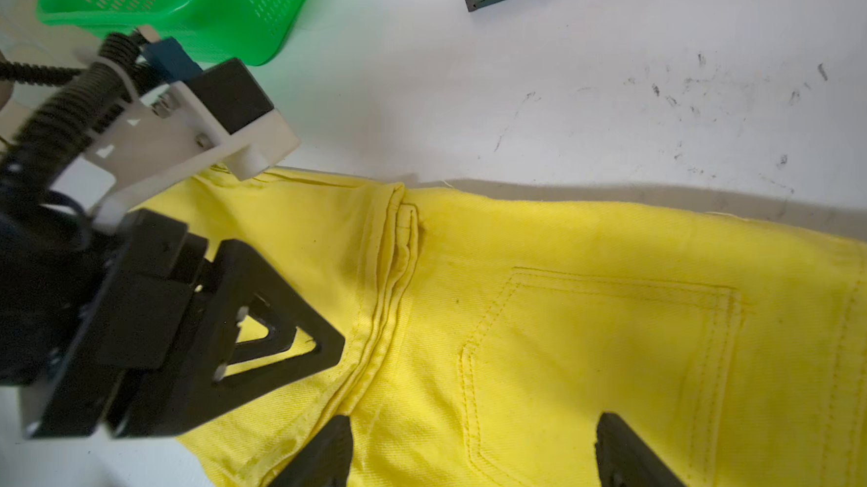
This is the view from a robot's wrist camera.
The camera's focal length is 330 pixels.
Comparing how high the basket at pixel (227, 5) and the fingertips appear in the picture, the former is higher.
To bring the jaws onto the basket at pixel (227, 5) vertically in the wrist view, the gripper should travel 14.1 centimetres up.
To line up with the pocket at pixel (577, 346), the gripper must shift right.
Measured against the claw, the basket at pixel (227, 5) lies left.
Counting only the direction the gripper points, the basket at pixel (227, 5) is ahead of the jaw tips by 34.4 centimetres.
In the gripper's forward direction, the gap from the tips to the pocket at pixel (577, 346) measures 8.5 centimetres.
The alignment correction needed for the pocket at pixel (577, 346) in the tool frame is 6.3 centimetres right and 4.9 centimetres down.
